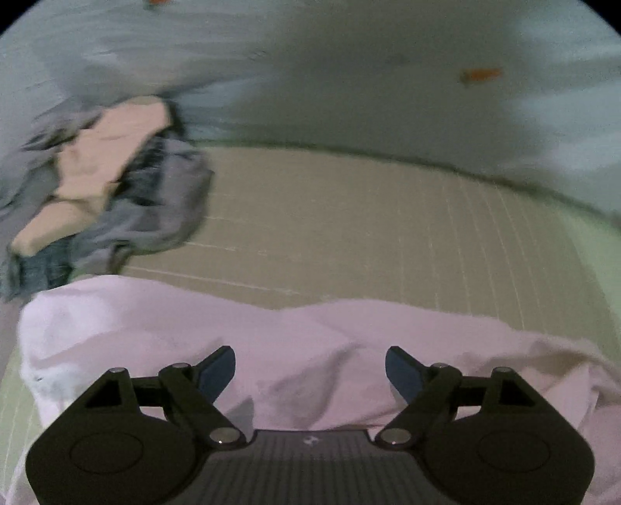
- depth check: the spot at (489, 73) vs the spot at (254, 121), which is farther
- My answer is the spot at (254, 121).
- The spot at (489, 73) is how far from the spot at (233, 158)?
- Roughly 415mm in a straight line.
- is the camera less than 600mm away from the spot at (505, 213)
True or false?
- True.
